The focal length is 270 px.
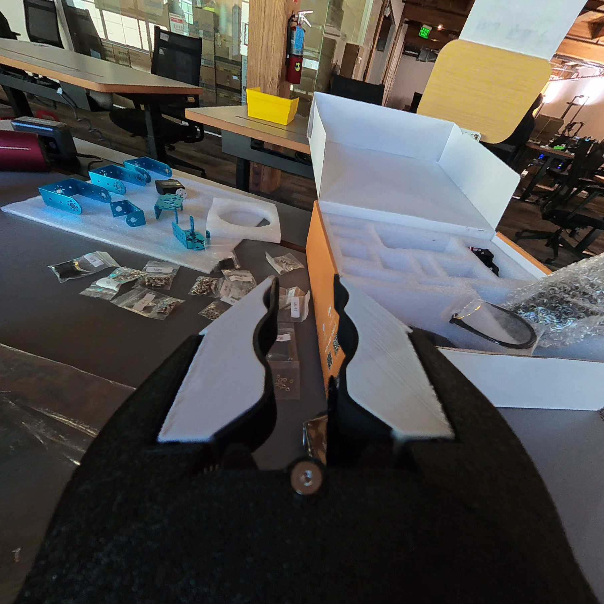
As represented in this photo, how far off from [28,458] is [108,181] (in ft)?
1.48

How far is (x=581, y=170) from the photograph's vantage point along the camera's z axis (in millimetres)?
2441

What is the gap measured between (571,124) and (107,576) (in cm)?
745.3

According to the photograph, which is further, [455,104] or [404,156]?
[455,104]

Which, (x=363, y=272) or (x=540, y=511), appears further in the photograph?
(x=363, y=272)

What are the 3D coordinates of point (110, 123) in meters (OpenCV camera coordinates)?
(-2.392, -2.228, 3.487)

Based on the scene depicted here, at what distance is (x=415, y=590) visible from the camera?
0.04 m

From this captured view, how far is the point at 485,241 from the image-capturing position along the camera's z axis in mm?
467

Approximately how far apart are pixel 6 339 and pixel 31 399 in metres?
0.08

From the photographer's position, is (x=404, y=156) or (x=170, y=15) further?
(x=170, y=15)

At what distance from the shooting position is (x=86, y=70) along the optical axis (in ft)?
4.62

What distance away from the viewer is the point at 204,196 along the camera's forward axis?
0.55m

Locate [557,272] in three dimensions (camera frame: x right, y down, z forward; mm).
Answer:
(293, -33, 300)

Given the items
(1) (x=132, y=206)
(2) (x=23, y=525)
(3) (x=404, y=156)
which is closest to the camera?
(2) (x=23, y=525)

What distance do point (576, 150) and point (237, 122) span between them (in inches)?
124.39

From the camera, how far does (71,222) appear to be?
39.8cm

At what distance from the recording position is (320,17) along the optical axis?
9.854ft

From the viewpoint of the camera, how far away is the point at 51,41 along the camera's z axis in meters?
3.60

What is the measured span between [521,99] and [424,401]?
1.25m

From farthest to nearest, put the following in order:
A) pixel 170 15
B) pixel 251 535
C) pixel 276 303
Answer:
1. pixel 170 15
2. pixel 276 303
3. pixel 251 535

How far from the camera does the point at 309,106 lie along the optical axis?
12.155 ft

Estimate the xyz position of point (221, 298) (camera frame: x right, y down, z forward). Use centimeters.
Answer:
(-9.8, -0.4, 33.7)

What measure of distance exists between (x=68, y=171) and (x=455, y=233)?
2.376ft
